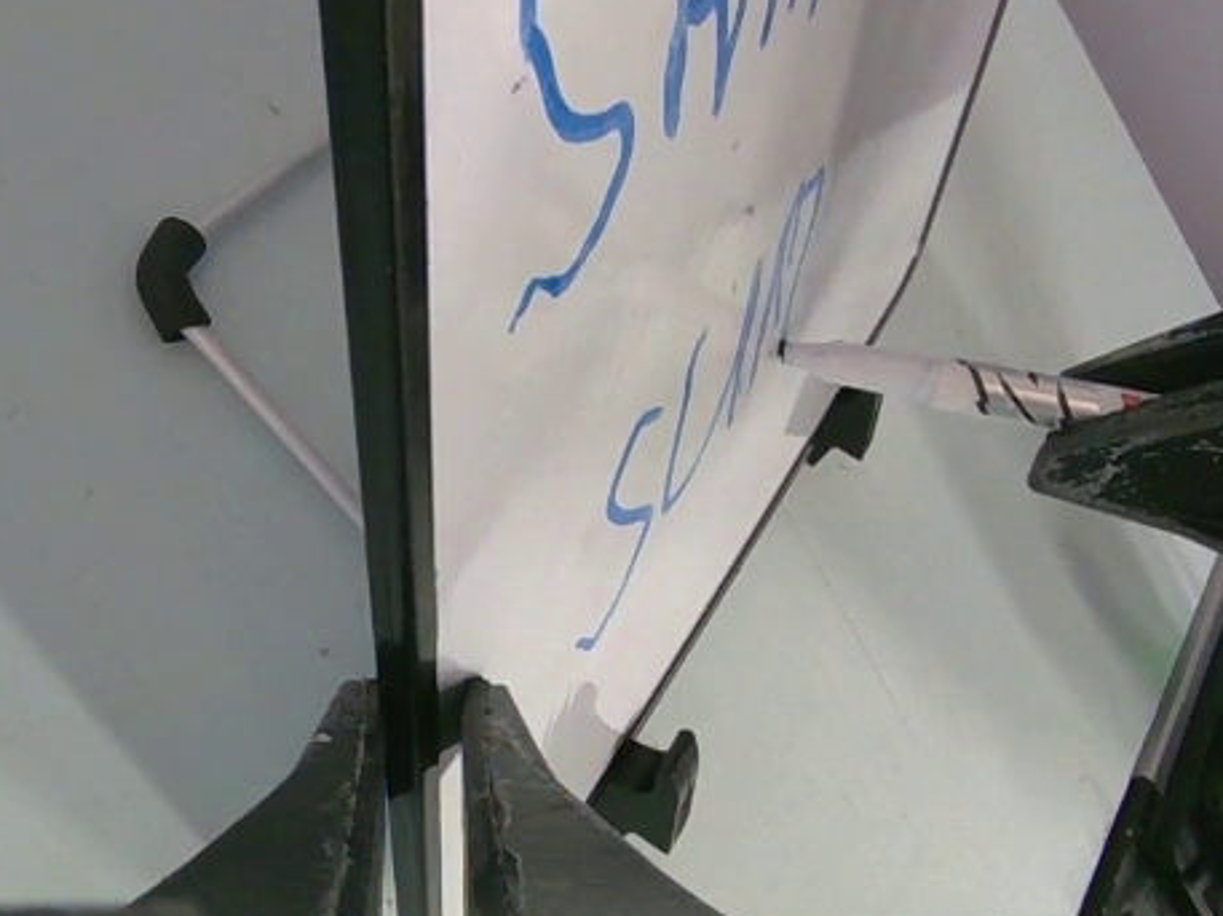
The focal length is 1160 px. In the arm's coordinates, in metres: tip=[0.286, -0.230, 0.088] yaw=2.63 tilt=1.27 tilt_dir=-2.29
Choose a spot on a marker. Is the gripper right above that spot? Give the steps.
Marker: pixel (1031, 397)
Where the gripper would land: (176, 792)
Gap right in the image ≈ 0.125 m
Gap up in the image ≈ 0.072 m
Image right, in the arm's axes = (cos(yaw), sin(yaw)) = (cos(2.63), sin(2.63)) = (-0.872, 0.490)
Image up, in the arm's axes = (-sin(yaw), cos(yaw)) = (-0.490, -0.872)
Move = gap right * image right + gap up * image up = 0.125 * (-0.872, 0.490) + 0.072 * (-0.490, -0.872) = (-0.144, -0.002) m
Goal = tip + move = (0.286, -0.230) + (-0.144, -0.002) = (0.142, -0.232) m
Length of the move = sqrt((-0.144)^2 + (-0.002)^2) = 0.144 m
Lined up (within 0.02 m)? 0.144 >= 0.02, so no
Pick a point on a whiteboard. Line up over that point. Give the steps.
Whiteboard: pixel (699, 81)
Where the gripper would land: (176, 792)
Gap right in the image ≈ 0.009 m
Gap up in the image ≈ 0.072 m
Image right, in the arm's axes = (cos(yaw), sin(yaw)) = (cos(2.63), sin(2.63)) = (-0.872, 0.490)
Image up, in the arm's axes = (-sin(yaw), cos(yaw)) = (-0.490, -0.872)
Move = gap right * image right + gap up * image up = 0.009 * (-0.872, 0.490) + 0.072 * (-0.490, -0.872) = (-0.043, -0.058) m
Goal = tip + move = (0.286, -0.230) + (-0.043, -0.058) = (0.243, -0.288) m
Length of the move = sqrt((-0.043)^2 + (-0.058)^2) = 0.072 m
Lined up already (within 0.02 m)? 0.072 >= 0.02, so no
